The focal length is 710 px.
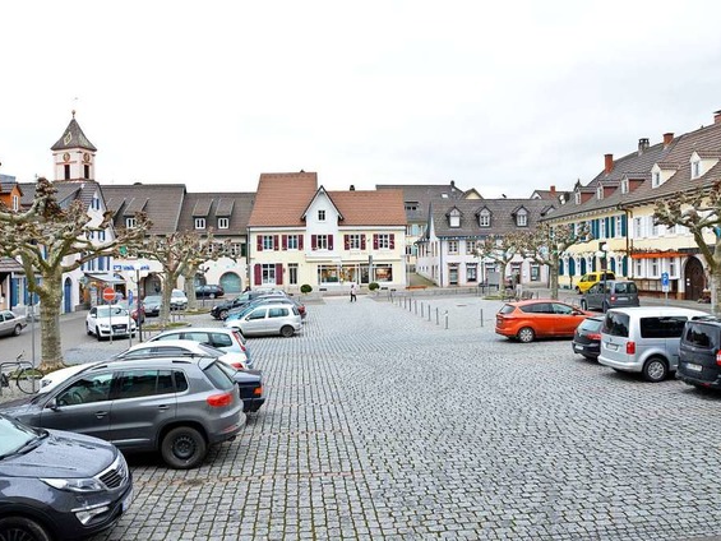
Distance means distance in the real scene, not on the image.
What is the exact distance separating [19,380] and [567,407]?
1420cm

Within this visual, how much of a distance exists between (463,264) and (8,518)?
72.6 m

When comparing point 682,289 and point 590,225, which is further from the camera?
point 590,225

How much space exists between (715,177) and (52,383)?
39.3 meters

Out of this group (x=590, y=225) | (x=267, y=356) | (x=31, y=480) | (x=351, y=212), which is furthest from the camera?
(x=351, y=212)

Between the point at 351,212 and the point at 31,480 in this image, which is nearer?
the point at 31,480

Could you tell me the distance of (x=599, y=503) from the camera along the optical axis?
27.7 ft

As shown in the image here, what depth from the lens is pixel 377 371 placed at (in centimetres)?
1954

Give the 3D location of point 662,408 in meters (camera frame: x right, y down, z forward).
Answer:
(5.91, 2.70, 13.89)

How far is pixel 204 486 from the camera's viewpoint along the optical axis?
9414mm

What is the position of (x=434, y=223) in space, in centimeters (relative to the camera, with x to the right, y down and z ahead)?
(818, -515, 7835)

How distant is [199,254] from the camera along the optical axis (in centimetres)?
4410

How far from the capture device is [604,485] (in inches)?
358

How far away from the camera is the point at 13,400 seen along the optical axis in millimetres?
16561

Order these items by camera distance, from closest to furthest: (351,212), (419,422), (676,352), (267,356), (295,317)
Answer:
(419,422), (676,352), (267,356), (295,317), (351,212)

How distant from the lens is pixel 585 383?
17.1 m

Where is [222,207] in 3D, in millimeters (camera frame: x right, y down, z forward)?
(-14579, -6681, 74646)

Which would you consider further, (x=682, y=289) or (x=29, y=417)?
(x=682, y=289)

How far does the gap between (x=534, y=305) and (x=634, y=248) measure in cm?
2817

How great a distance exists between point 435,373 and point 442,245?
194 ft

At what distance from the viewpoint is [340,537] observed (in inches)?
296

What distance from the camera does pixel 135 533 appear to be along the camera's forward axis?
778cm

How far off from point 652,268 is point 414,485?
4496cm
